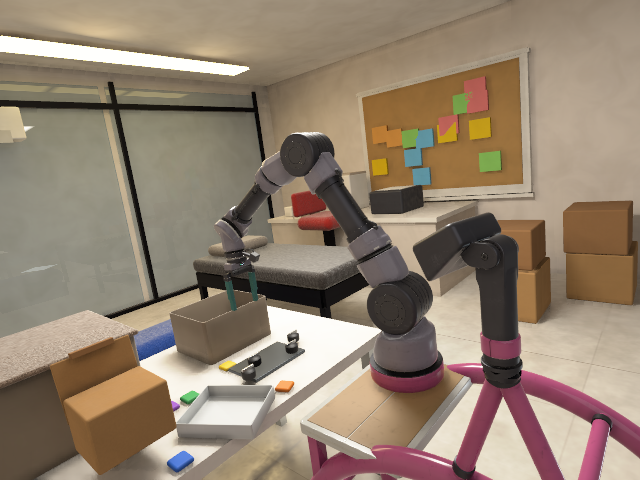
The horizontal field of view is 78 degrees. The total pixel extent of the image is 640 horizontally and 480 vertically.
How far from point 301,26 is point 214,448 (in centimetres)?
415.8

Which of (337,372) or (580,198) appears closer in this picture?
(337,372)

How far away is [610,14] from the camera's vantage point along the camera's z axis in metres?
3.712

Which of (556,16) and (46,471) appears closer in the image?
(46,471)

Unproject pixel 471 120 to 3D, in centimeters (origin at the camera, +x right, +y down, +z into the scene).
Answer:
(177.7, -140.2, 462.7)

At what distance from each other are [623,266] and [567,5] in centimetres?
260.3

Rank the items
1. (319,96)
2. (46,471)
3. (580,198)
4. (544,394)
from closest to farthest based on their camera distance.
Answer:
(544,394), (46,471), (580,198), (319,96)

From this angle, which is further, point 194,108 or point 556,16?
point 194,108

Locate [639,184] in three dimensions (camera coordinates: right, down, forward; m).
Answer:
(3.117, -0.541, 3.848)

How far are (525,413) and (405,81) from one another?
5178mm

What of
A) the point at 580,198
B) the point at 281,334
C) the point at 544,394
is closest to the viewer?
the point at 544,394

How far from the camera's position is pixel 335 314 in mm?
4128

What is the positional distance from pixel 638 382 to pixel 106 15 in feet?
15.562

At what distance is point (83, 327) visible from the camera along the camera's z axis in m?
1.442

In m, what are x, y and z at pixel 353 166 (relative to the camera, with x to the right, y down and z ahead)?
(0.509, -1.118, 5.998)

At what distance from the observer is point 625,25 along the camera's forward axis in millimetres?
3661

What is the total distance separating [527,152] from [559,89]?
68.0 centimetres

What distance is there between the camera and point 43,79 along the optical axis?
14.415ft

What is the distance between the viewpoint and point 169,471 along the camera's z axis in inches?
43.67

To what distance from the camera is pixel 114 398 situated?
1.069 metres

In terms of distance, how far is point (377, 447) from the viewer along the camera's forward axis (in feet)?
2.426

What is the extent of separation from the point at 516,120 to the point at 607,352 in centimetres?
263.8

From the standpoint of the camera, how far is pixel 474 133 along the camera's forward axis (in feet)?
15.214
